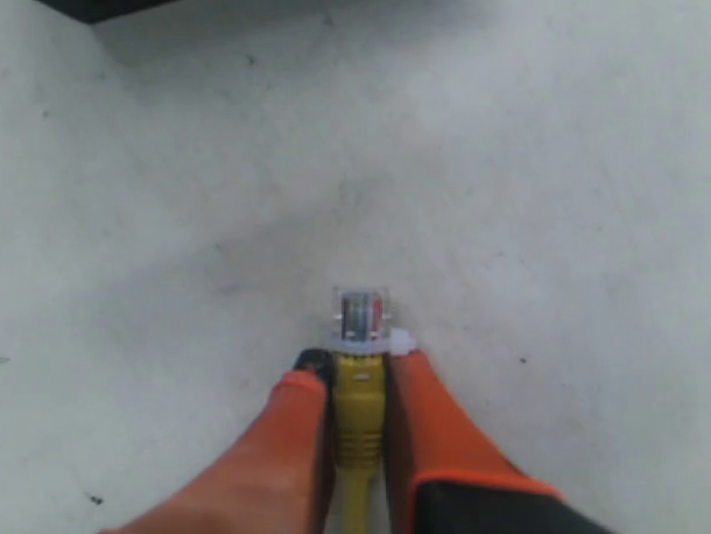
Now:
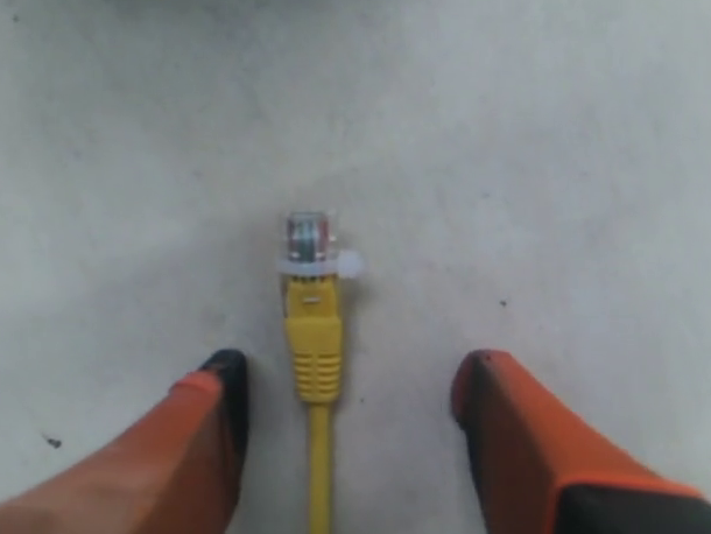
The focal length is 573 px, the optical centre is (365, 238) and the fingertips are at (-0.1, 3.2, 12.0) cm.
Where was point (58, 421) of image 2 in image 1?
[98, 479]
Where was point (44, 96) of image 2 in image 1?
[73, 180]
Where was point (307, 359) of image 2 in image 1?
[352, 435]
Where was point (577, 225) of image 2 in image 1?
[594, 280]
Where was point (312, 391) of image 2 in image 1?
[355, 467]
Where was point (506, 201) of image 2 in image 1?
[523, 259]
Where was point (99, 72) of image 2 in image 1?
[121, 156]
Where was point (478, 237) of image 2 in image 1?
[495, 296]
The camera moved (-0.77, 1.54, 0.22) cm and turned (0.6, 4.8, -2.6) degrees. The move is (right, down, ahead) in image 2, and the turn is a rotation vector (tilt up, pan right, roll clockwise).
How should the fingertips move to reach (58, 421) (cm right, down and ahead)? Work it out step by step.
Match in image 1: (98, 479)
Lens distortion: small
With the camera's turn undone = (98, 479) rotated by (-0.6, -4.8, 2.6) degrees = (24, 483)
Shift in y = 483 - 421 = 62 px
Pixels from centre = 483 - 238 = 245 px
Depth = (focal length · move down - pixels from centre · move ahead) / shift = (573 · 1.54 - 245 · 0.22) / 62 = (882.42 - 53.9) / 62 = 828.52 / 62 = 13.4 cm
Right of the camera = (x - centre x) · depth / focal length = (58 - 365) · 13.4 / 573 = -7.2 cm
Down from the camera = (y - centre y) · depth / focal length = (421 - 238) · 13.4 / 573 = 4.3 cm
Offset = (right, down, depth) - fingertips = (-7.2, 4.3, 13.4) - (-0.1, 3.2, 12.0) = (-7.1, 1.1, 1.4) cm
Between the fingers? no
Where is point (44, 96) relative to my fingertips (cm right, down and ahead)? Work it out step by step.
Match in image 1: (73, 180)
Lens distortion: small
With the camera's turn undone = (73, 180) rotated by (-0.6, -4.8, 2.6) degrees = (13, 168)
Shift in y = 168 - 96 = 72 px
Pixels from centre = 168 - 238 = -70 px
Depth = (focal length · move down - pixels from centre · move ahead) / shift = (573 · 1.54 - (-70) · 0.22) / 72 = (882.42 - (-15.4)) / 72 = 897.82 / 72 = 12.5 cm
Right of the camera = (x - centre x) · depth / focal length = (44 - 365) · 12.5 / 573 = -7.0 cm
Down from the camera = (y - centre y) · depth / focal length = (96 - 238) · 12.5 / 573 = -3.1 cm
Offset = (right, down, depth) - fingertips = (-7.0, -3.1, 12.5) - (-0.1, 3.2, 12.0) = (-6.9, -6.3, 0.5) cm
Between the fingers? no
